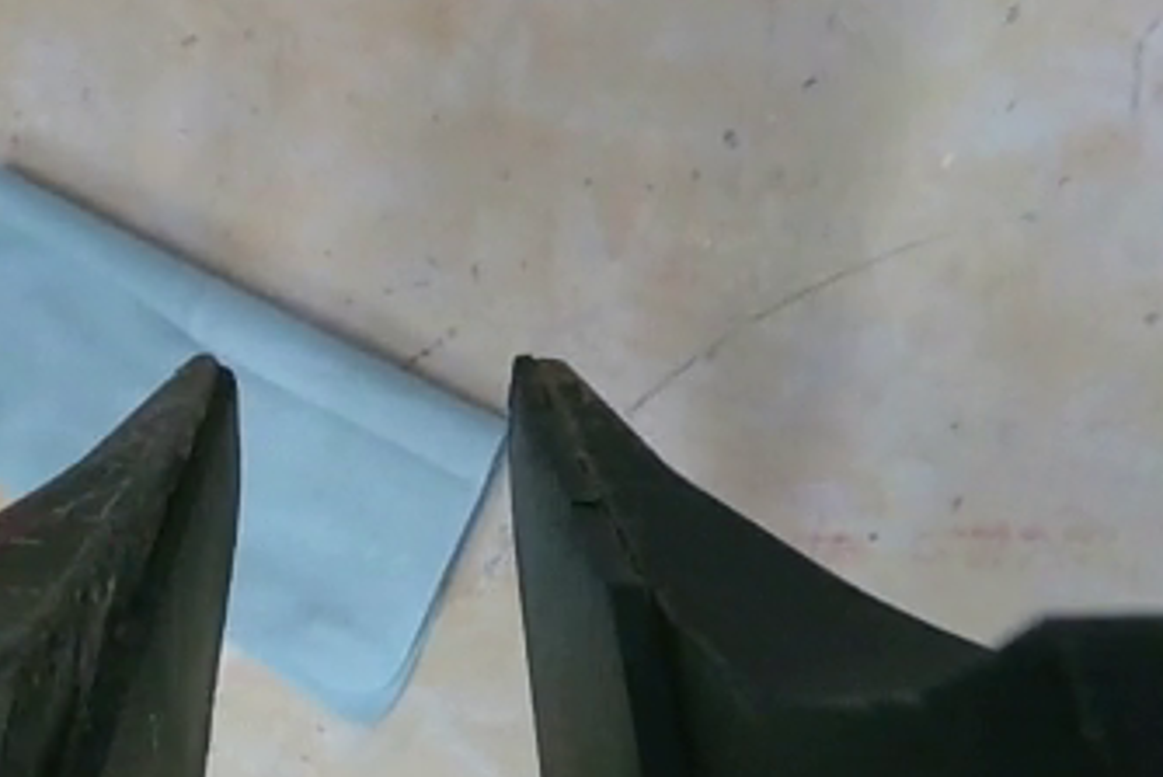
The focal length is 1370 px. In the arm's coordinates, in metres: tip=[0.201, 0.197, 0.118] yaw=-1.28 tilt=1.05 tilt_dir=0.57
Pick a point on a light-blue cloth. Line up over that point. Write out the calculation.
Light-blue cloth: at (71, 315)
Where the gripper would land: (644, 369)
Error right in the image ≈ -0.128 m
Error up in the image ≈ 0.010 m
Image right, in the arm's axes = (cos(yaw), sin(yaw)) = (cos(-1.28), sin(-1.28)) = (0.287, -0.958)
Image up, in the arm's axes = (-sin(yaw), cos(yaw)) = (0.958, 0.287)
Move = error right × image right + error up × image up = -0.128 × (0.287, -0.958) + 0.010 × (0.958, 0.287) = (-0.027, 0.125) m
New position = tip + move = (0.201, 0.197) + (-0.027, 0.125) = (0.174, 0.322) m
Length of the move = √((-0.027)² + 0.125²) = 0.128 m
Lined up already (within 0.02 m)? 0.128 ≥ 0.02, so no
